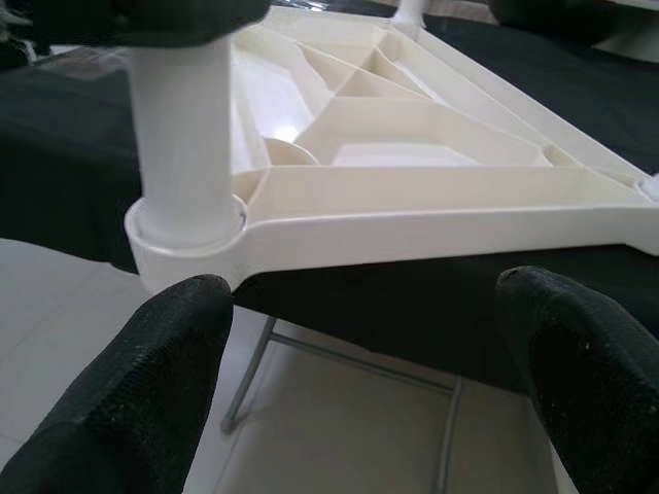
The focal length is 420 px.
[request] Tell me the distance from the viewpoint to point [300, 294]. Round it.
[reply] 11 in.
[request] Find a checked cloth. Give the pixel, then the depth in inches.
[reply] Not visible.
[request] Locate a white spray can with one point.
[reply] Can't see any white spray can.
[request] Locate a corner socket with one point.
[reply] [184, 236]
